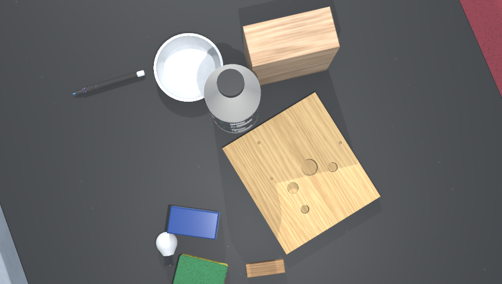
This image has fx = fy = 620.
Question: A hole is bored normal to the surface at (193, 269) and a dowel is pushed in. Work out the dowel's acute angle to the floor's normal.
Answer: ~0 deg.

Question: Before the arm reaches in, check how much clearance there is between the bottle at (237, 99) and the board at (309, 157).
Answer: ~0.005m.

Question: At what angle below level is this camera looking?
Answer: ~85 deg.

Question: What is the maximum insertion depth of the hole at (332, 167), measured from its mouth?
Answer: ~0.009m.

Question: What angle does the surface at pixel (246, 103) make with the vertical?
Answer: ~27 deg.

